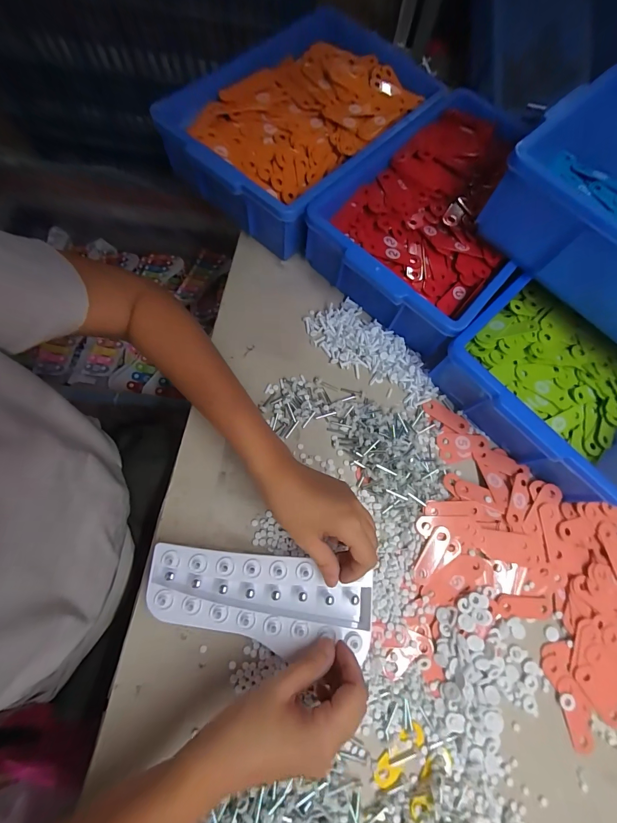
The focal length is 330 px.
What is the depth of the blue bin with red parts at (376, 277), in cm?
46.4
